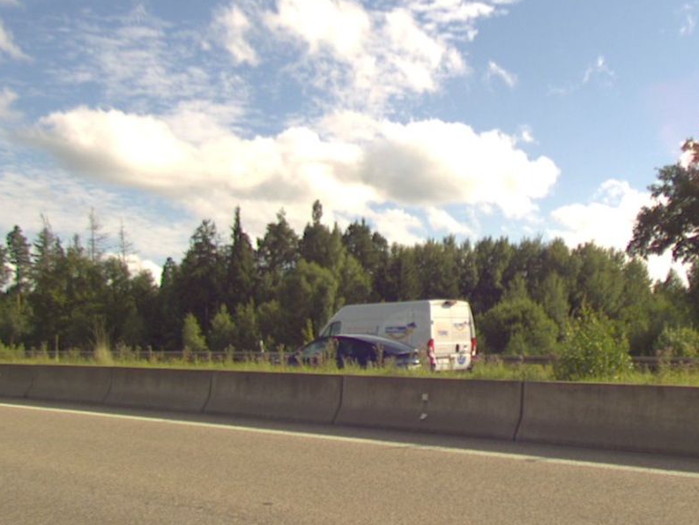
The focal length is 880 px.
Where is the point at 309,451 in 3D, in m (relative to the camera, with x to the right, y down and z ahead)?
(-0.49, 2.35, 11.18)

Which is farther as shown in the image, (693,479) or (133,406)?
(133,406)

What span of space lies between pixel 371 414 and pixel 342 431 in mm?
528

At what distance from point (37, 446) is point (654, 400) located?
823 centimetres

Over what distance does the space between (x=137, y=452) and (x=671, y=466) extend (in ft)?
21.5

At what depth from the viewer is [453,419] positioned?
12.5 m

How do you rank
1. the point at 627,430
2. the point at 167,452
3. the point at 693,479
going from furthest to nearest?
the point at 167,452 → the point at 627,430 → the point at 693,479

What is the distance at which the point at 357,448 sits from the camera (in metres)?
11.3

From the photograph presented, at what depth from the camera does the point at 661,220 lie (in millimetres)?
70212

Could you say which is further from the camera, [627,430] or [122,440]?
[122,440]

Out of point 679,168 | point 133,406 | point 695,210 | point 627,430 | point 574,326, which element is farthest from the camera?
point 679,168

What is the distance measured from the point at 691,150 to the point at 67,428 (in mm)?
68132

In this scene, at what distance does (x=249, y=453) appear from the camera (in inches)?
431

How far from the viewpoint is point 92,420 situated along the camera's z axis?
51.9ft

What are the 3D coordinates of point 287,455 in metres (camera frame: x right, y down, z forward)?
(-0.74, 2.31, 10.73)

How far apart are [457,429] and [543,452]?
1921 millimetres

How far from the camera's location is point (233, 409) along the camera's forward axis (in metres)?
15.9

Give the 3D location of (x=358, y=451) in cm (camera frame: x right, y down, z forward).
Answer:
(11, 230, 1087)

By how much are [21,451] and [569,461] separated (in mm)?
7032

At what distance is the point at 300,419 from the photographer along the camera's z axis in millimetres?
14626

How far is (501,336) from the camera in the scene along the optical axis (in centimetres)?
2129

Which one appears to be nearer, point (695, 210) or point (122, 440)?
point (122, 440)

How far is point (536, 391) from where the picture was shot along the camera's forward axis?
38.2ft
